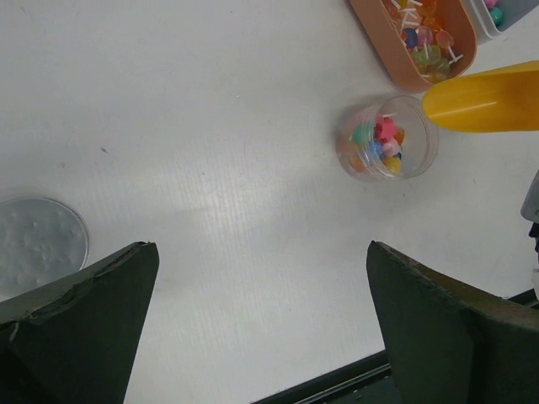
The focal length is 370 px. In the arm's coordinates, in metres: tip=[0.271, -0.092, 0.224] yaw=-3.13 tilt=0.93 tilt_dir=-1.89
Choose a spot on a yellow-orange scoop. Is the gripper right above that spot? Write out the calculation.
Yellow-orange scoop: pixel (530, 96)
Going straight down, the gripper lands at: (174, 222)
Error right in the picture ≈ 0.278 m
Error up in the picture ≈ 0.113 m
Picture right, in the arm's axes = (cos(yaw), sin(yaw)) = (cos(-3.13), sin(-3.13)) = (-1.000, -0.012)
Picture up, in the arm's axes = (-sin(yaw), cos(yaw)) = (0.012, -1.000)
Move = error right * picture right + error up * picture up = 0.278 * (-1.000, -0.012) + 0.113 * (0.012, -1.000) = (-0.277, -0.116) m
New position = tip + move = (0.271, -0.092) + (-0.277, -0.116) = (-0.006, -0.208) m
Distance to move = sqrt((-0.277)^2 + (-0.116)^2) = 0.300 m
Lined up (within 0.02 m)? 0.300 >= 0.02, so no
